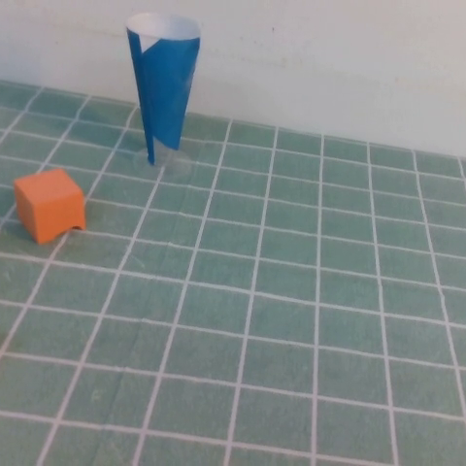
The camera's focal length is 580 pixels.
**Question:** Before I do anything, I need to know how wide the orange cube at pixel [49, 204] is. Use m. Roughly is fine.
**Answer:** 0.05 meters

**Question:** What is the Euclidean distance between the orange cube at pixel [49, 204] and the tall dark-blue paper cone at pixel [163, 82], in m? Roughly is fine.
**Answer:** 0.14 meters

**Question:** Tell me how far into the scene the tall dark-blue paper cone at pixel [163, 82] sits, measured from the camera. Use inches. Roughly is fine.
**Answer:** 19 inches

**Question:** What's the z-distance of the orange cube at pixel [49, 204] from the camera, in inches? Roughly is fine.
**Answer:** 17 inches

